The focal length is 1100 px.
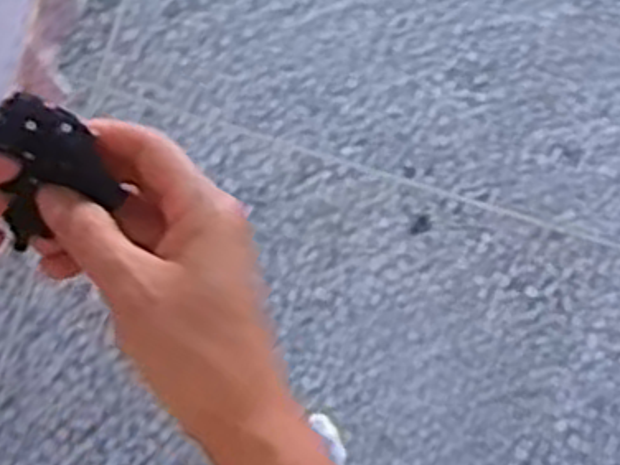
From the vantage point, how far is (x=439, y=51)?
154.2 centimetres

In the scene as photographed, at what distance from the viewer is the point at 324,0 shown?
1.53 meters

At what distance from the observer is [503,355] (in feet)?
4.88

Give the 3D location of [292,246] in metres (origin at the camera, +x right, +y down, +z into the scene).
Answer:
(-0.025, 0.017, 1.480)

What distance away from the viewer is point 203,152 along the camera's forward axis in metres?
1.48

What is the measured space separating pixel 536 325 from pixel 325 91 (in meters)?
0.41

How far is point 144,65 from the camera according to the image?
1.49 m

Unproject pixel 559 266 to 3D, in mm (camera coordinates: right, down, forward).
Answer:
(326, 41, 1516)

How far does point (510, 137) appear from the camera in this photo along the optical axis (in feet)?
5.02

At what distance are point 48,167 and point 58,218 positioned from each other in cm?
2.2

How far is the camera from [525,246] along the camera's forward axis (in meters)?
1.51

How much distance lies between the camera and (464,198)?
1.51 metres

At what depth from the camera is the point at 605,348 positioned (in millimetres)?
1505

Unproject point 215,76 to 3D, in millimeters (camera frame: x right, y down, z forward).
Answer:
(-131, -215, 1503)

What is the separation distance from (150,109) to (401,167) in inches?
13.69
